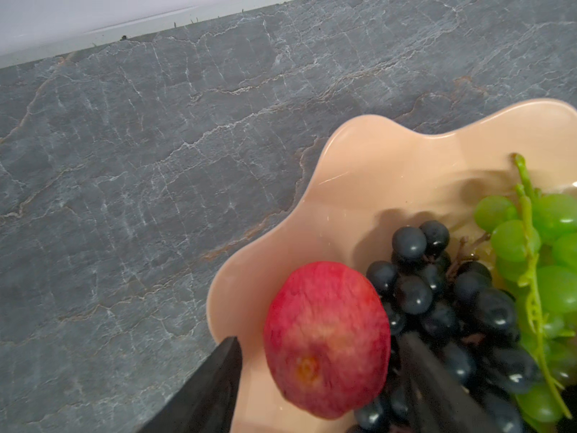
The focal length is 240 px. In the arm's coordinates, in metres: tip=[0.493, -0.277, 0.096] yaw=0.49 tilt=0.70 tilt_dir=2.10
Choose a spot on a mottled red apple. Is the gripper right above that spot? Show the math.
Mottled red apple: pixel (326, 337)
Where the gripper would land: (312, 354)
Offset right in the image ≈ 0.006 m
Offset up in the image ≈ 0.006 m
Image right, in the arm's axes = (cos(yaw), sin(yaw)) = (cos(0.49), sin(0.49)) = (0.882, 0.471)
Image up, in the arm's axes = (-sin(yaw), cos(yaw)) = (-0.471, 0.882)
Move = offset right × image right + offset up × image up = 0.006 × (0.882, 0.471) + 0.006 × (-0.471, 0.882) = (0.002, 0.008) m
Goal = tip + move = (0.493, -0.277) + (0.002, 0.008) = (0.495, -0.269) m
Distance to move = √(0.002² + 0.008²) = 0.008 m
Lined up (within 0.02 m)? 0.008 < 0.02, so yes
